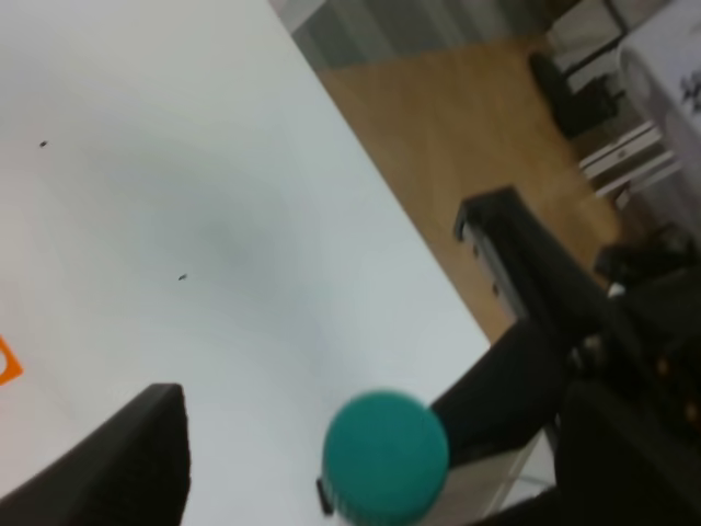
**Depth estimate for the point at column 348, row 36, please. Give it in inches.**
Roughly 84.0 inches.

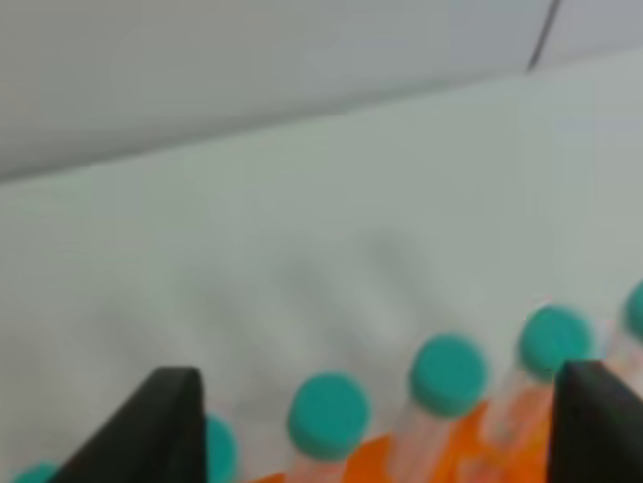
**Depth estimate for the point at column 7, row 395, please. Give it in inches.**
Roughly 14.1 inches.

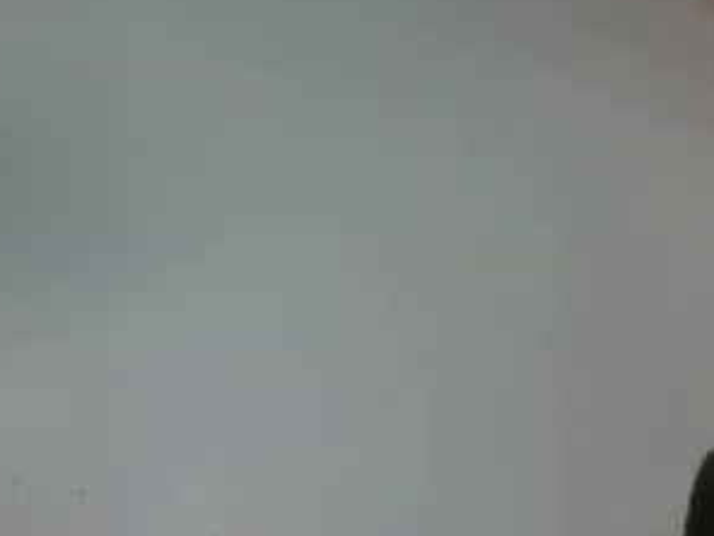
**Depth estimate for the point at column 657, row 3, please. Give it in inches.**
Roughly 16.6 inches.

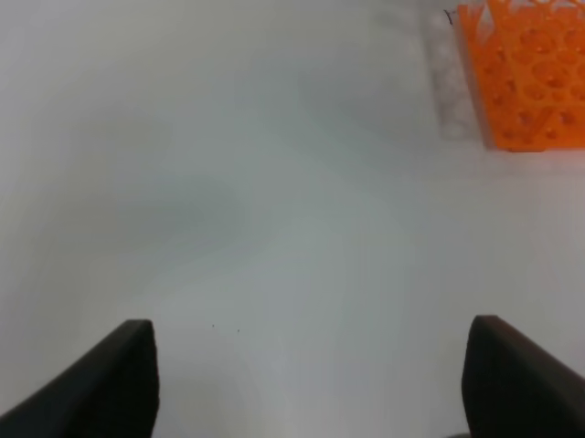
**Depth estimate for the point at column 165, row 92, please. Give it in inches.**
Roughly 16.5 inches.

